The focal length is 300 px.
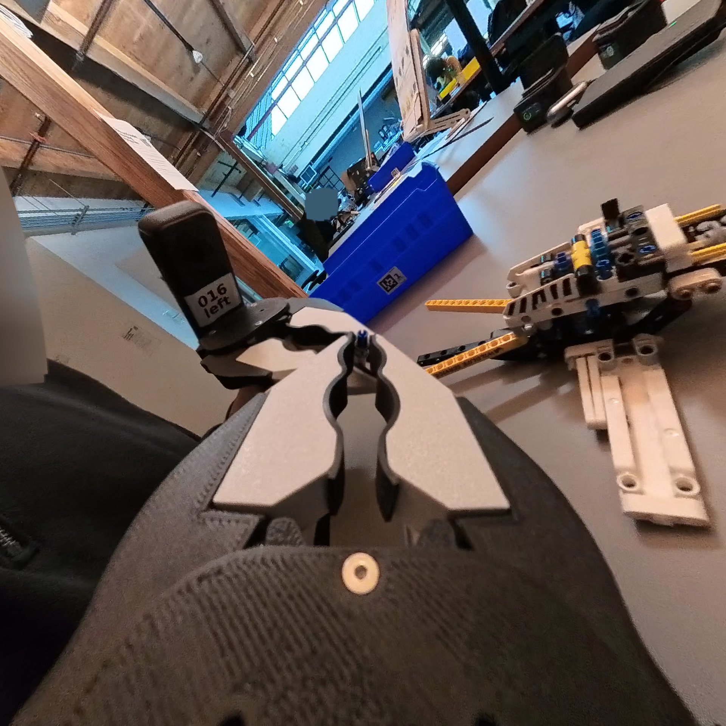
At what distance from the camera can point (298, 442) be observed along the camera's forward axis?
0.078 meters

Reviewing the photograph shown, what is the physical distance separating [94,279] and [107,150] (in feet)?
8.763

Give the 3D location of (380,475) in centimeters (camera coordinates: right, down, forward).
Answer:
(0.4, 2.8, 7.5)

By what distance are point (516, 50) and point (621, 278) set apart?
314.3 cm

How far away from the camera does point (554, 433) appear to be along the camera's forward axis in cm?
17.2

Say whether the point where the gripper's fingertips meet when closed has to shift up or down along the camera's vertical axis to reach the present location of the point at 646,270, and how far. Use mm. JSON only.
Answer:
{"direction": "up", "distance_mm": 27}

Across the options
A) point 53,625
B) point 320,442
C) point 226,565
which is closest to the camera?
point 226,565

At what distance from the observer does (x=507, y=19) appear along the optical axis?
332.3 cm

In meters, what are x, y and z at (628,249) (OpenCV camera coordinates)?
(0.127, -0.054, 0.146)

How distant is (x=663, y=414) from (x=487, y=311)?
0.112 meters

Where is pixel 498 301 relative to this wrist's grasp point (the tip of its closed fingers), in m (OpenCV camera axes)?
(0.097, -0.030, 0.066)

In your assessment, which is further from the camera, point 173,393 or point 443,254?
point 173,393

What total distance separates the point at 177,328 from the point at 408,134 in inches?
153.04

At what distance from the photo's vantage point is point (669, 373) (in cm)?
15.0

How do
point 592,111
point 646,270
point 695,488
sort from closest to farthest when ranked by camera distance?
point 695,488 → point 646,270 → point 592,111

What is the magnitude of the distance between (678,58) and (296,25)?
654.6cm

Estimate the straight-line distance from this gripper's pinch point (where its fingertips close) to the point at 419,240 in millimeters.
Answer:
343

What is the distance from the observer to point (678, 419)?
0.429 ft

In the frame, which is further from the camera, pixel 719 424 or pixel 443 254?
pixel 443 254

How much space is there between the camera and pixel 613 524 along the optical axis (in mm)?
129

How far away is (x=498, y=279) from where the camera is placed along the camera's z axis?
317 mm

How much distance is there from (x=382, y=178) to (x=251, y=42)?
186.58 inches

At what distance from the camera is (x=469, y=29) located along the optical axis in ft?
3.807

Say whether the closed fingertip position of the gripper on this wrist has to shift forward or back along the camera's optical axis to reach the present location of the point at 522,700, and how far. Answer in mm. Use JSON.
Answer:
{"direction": "back", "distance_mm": 114}

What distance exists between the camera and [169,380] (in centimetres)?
388.5

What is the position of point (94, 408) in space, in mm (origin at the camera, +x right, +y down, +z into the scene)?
(-267, 45, 303)
